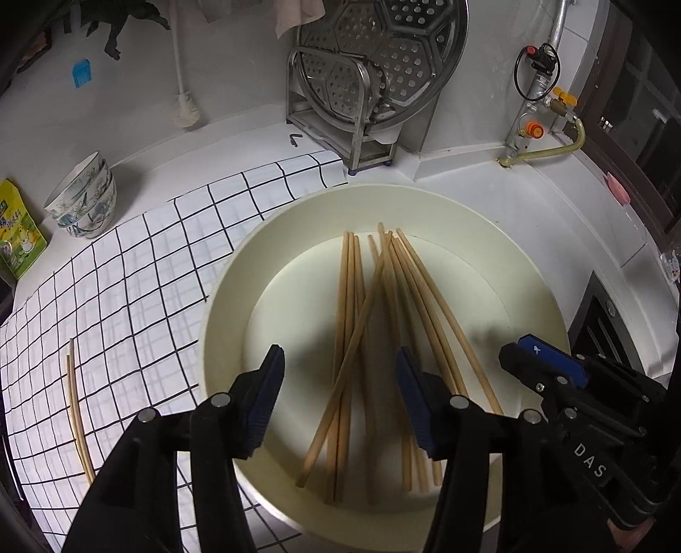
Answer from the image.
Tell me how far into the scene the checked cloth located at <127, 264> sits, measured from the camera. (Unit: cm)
Close to 23.9 cm.
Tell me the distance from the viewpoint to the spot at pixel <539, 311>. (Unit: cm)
It's 19.6 cm away.
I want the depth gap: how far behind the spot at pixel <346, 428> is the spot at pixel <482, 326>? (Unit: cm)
The spot at pixel <482, 326> is 5.4 cm farther back.
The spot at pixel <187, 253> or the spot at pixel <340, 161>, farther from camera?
The farther one is the spot at pixel <340, 161>.
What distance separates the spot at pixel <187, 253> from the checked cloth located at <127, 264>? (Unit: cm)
It's about 8.9 cm.
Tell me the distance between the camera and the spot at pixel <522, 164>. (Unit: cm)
Around 42.8 cm.
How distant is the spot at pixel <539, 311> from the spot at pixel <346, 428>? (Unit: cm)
20.5 cm or so.
